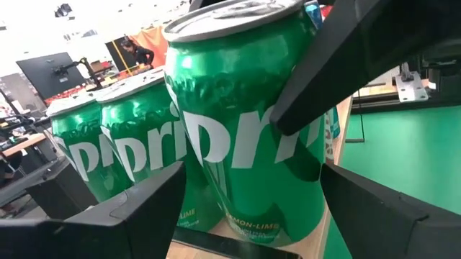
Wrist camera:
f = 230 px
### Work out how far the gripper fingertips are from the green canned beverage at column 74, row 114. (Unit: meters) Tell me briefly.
About 0.143 m.

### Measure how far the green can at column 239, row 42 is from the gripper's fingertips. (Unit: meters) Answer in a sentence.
The gap is 0.062 m.

